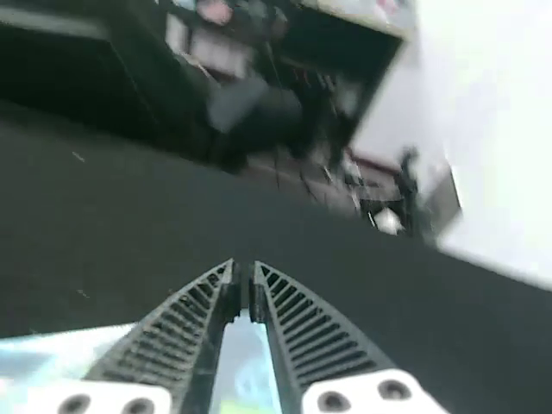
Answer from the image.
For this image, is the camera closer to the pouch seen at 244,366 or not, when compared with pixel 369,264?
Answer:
yep
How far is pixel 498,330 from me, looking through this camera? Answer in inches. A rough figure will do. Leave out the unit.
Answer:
14
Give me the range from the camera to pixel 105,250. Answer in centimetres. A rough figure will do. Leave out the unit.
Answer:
33
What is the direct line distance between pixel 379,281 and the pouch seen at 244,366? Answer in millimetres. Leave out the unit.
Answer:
156
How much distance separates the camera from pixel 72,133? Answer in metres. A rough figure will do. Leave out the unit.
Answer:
0.41
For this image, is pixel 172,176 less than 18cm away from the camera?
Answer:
nope
